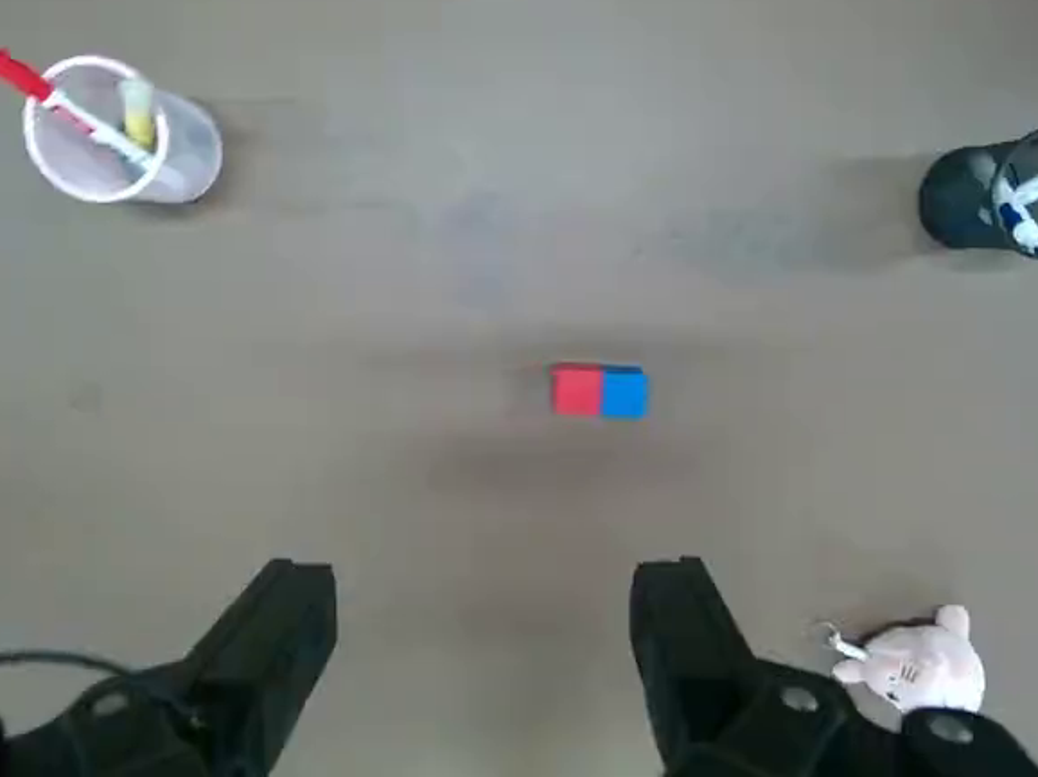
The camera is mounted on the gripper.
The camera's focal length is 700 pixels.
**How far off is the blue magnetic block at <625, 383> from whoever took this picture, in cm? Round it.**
about 54 cm

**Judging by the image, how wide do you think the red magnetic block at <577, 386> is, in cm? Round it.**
about 4 cm

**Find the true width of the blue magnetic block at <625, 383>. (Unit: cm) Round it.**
about 4 cm

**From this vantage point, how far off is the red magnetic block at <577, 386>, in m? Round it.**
about 0.54 m

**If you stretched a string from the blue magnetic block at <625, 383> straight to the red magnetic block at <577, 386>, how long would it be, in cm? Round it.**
about 4 cm

